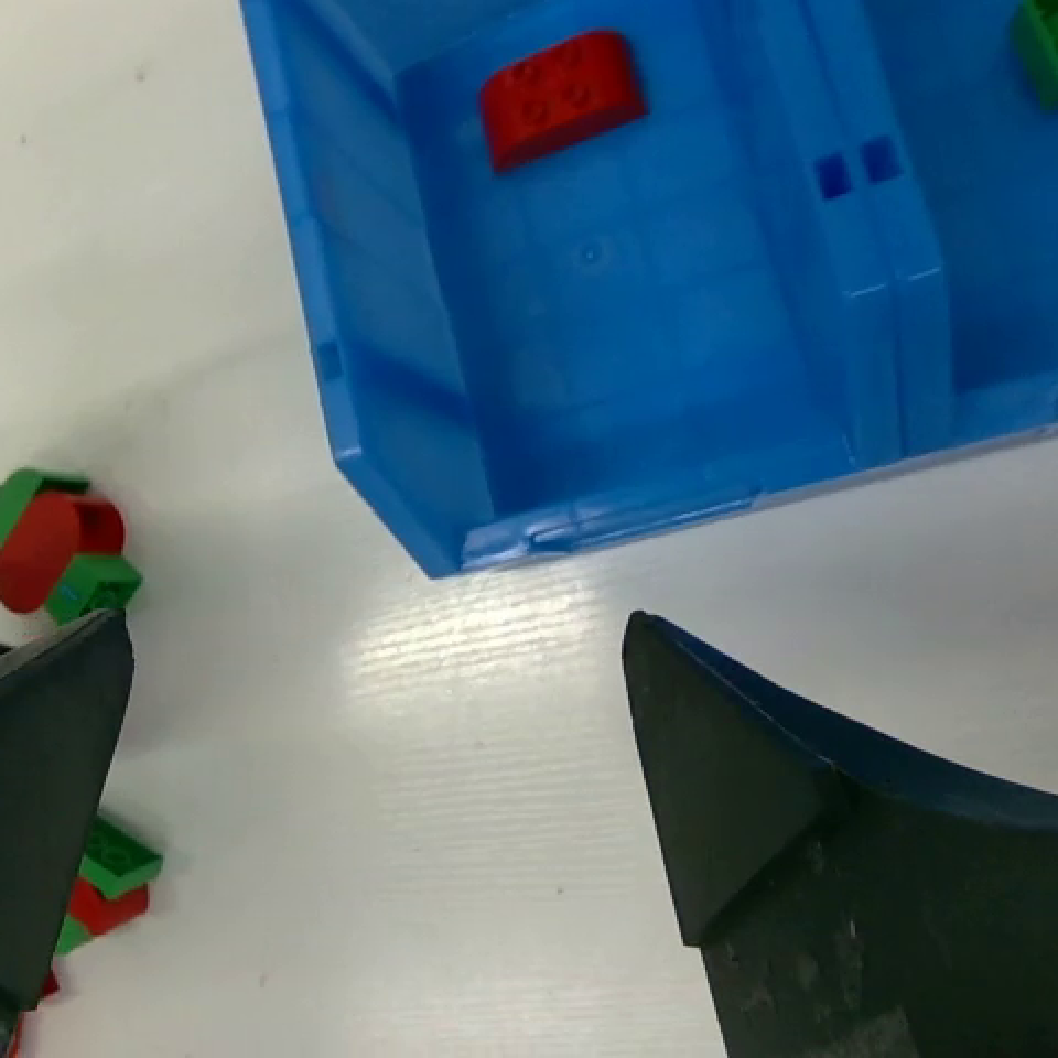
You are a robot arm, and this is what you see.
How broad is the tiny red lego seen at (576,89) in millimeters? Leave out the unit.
37
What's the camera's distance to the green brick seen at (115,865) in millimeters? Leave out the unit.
389
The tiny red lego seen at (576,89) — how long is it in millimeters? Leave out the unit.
60
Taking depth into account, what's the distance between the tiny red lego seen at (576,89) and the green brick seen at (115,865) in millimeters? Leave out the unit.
381
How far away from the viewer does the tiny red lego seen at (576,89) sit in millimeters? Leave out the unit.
330
